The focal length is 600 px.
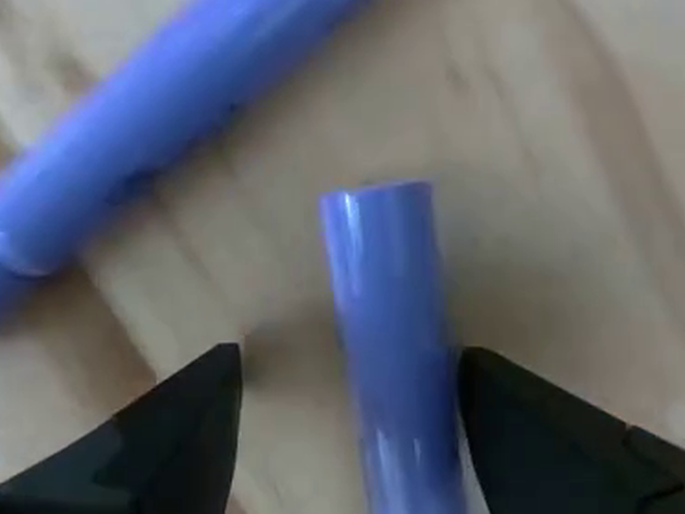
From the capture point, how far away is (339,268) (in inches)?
3.89

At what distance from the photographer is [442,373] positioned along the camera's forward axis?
0.330 ft

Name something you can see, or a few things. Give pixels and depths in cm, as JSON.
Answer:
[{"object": "purple marker", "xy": [394, 380], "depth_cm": 9.7}]

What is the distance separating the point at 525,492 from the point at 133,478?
0.054 metres

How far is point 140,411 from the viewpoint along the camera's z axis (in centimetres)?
7.4

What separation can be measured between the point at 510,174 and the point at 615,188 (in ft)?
0.065

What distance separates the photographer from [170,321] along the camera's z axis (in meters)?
0.109

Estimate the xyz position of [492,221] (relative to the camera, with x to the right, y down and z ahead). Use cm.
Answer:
(2.7, -0.6, 11.1)

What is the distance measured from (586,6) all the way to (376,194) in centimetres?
5.3

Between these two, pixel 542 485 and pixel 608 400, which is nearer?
pixel 542 485

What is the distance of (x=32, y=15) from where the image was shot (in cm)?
10.2

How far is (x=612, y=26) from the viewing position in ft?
0.358

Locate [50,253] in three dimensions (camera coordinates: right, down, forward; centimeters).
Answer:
(-4.7, -0.1, 9.4)

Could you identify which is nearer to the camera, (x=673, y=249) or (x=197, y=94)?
(x=197, y=94)

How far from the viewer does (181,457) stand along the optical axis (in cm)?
6.6

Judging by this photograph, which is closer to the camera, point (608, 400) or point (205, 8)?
point (205, 8)

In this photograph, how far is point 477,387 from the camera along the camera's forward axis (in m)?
0.099

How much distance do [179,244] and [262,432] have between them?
39 mm
